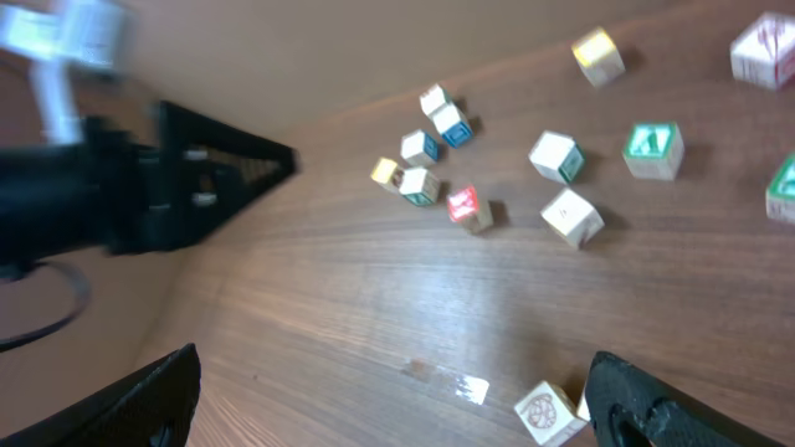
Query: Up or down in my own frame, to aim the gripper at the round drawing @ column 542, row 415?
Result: down
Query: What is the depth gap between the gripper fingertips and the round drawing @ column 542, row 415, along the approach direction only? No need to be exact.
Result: approximately 5 in
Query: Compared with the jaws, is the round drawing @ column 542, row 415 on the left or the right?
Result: right
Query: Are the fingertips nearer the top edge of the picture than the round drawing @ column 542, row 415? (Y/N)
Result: Y
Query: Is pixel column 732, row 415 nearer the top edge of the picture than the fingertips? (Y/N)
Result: N
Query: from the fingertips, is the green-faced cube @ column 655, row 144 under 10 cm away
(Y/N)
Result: N
